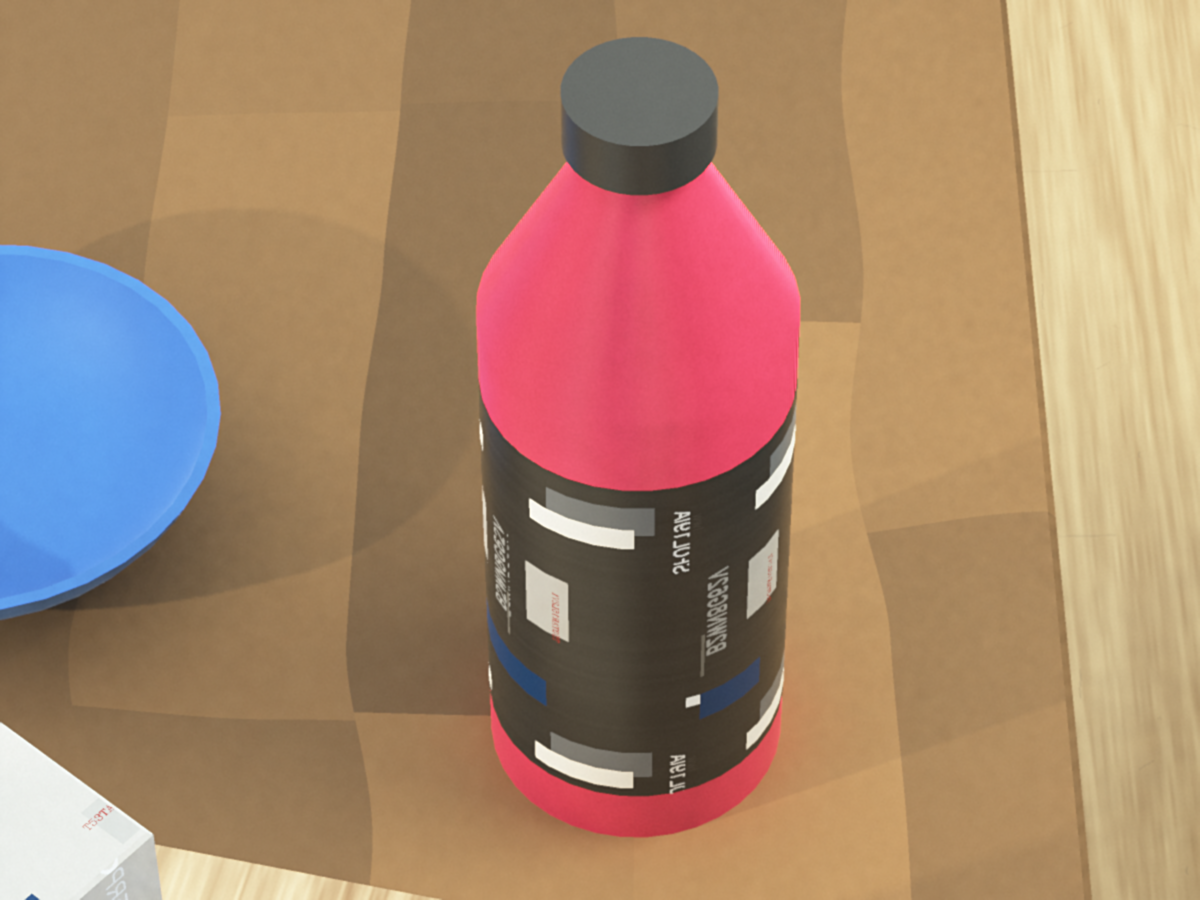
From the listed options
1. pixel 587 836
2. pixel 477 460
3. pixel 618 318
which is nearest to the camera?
pixel 618 318

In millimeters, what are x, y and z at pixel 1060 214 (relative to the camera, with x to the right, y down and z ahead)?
(237, -121, 2137)

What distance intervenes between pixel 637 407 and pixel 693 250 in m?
0.033

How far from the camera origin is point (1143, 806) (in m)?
1.885

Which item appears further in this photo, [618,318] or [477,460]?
[477,460]

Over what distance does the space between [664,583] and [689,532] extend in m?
0.015

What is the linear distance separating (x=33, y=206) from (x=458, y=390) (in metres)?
0.125

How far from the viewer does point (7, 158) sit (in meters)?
1.049

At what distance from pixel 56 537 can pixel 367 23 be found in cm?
19.1

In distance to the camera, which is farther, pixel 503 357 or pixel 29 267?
pixel 29 267

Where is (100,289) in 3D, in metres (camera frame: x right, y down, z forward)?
(-0.119, -0.038, 0.984)

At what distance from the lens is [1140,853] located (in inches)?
73.52

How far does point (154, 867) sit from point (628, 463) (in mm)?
153

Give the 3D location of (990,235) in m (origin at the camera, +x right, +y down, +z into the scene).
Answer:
(0.097, -0.053, 1.029)

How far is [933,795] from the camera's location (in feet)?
3.000

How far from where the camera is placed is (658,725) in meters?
0.878

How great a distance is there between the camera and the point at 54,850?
0.695 m

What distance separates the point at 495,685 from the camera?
90.3 cm

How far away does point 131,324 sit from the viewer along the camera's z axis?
981 mm

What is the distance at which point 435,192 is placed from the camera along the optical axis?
1.040 metres

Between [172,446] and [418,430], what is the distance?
6.1 centimetres

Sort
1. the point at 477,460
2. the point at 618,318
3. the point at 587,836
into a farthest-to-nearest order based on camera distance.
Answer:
the point at 477,460 → the point at 587,836 → the point at 618,318

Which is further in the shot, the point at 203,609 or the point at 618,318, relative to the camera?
the point at 203,609
